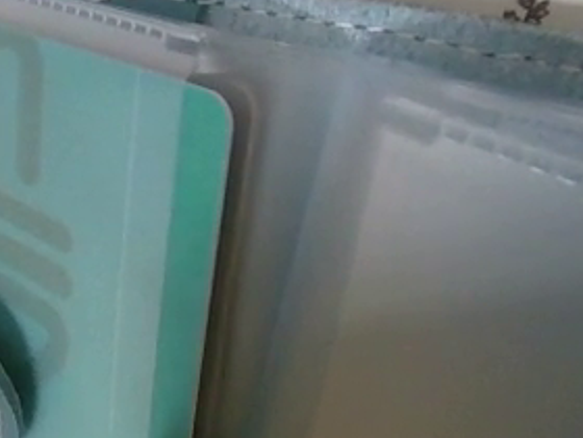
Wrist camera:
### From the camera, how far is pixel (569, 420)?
Roughly 2.9 inches.

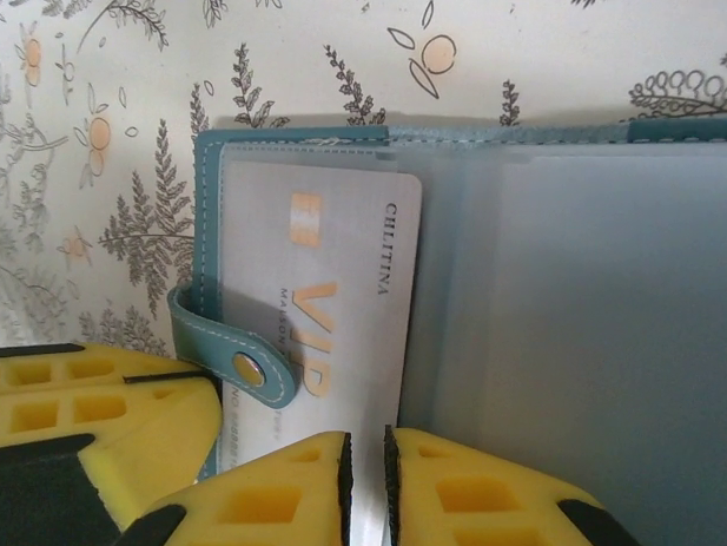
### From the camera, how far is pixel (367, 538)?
Roughly 3.8 inches.

